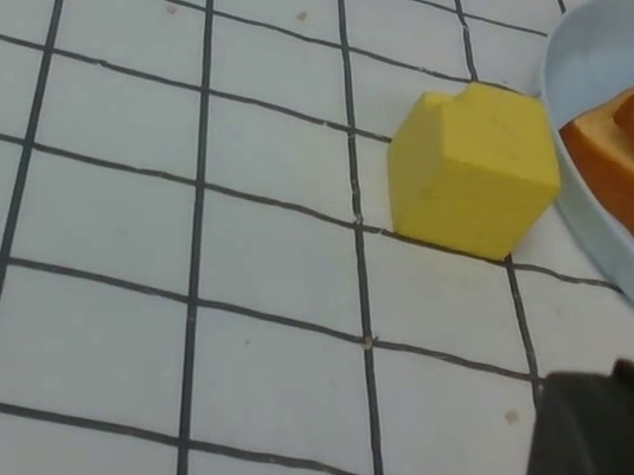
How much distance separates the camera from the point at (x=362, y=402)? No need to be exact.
28 centimetres or so.
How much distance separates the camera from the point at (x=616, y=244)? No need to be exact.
34 centimetres or so.
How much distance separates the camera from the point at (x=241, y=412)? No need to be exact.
26 centimetres or so.
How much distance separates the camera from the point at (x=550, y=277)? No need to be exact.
34 centimetres or so.
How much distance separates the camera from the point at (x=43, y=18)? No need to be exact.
33 centimetres or so.
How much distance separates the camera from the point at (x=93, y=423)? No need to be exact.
24 centimetres or so.
